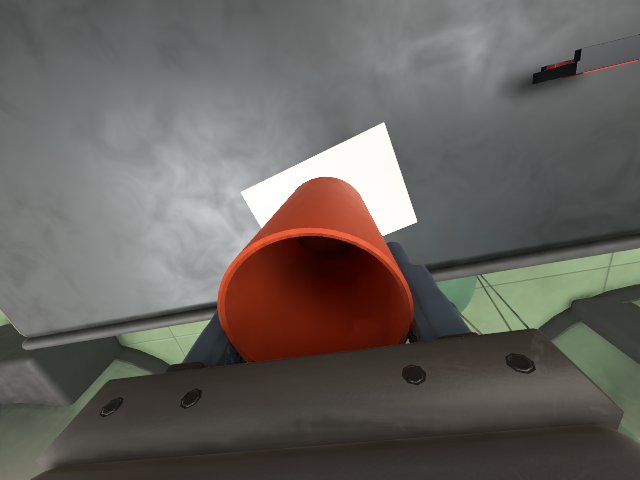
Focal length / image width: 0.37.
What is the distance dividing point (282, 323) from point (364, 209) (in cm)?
7.0

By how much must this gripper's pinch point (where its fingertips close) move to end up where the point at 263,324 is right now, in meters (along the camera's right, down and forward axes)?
(-0.029, 0.021, -0.037)

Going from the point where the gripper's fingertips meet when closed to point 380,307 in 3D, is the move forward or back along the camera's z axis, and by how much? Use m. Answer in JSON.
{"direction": "back", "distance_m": 0.037}

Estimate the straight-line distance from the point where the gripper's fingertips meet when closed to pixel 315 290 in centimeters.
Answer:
1.7

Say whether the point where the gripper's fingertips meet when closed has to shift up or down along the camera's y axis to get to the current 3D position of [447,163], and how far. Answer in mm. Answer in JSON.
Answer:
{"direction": "up", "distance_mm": 108}

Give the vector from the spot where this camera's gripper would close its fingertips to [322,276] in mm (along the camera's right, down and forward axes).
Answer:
(-2, 8, 21)

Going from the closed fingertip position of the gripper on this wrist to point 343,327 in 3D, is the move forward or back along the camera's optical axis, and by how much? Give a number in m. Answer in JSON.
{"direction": "back", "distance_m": 0.026}

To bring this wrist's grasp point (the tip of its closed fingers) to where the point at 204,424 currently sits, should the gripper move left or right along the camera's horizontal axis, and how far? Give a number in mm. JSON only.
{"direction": "left", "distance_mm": 27}

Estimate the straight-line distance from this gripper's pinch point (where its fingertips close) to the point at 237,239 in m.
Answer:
0.230

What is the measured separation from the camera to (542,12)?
249 mm

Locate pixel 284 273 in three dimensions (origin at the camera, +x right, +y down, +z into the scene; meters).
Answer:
(-0.022, 0.020, 0.155)

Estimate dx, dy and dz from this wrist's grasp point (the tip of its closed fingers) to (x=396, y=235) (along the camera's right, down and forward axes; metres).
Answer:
(0.099, -0.023, 0.191)

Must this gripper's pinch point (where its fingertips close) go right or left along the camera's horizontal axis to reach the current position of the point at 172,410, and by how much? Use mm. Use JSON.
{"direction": "left", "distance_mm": 36}

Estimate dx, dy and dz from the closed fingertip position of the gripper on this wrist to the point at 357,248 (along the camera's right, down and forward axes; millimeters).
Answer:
(24, -11, 32)

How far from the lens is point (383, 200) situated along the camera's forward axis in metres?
0.321

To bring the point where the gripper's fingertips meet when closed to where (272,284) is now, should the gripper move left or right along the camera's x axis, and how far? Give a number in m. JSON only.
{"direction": "left", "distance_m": 0.029}

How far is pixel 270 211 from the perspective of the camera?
1.080 feet

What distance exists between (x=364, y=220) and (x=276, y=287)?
65 millimetres

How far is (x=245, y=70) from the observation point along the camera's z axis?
273mm

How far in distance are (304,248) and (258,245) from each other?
0.122 metres
